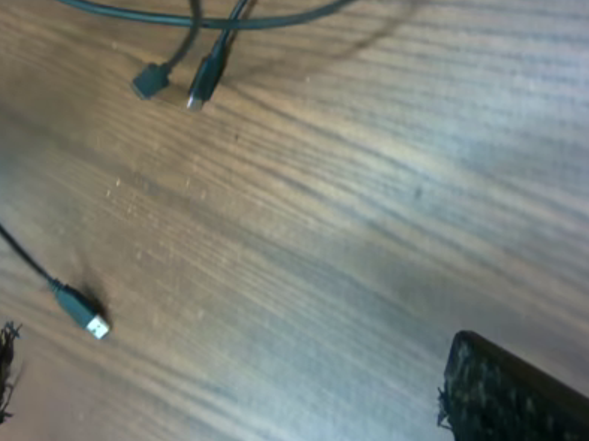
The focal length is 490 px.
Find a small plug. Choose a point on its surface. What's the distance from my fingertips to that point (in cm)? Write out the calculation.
Where the fingertips would meet: at (232, 353), depth: about 9.5 cm
Small plug: at (150, 82), depth: about 30.0 cm
Ahead = object depth - fingertip depth = 30.0 - 9.5 = 20.5 cm
Right of the fingertips: about -5.1 cm
Down from the fingertips: about -9.2 cm
Total distance = sqrt(ahead^2 + right^2 + down^2) = sqrt(20.5^2 + (-5.1)^2 + (-9.2)^2) = 23.0 cm
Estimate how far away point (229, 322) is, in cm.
27.4
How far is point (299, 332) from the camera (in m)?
0.253
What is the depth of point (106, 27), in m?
0.319
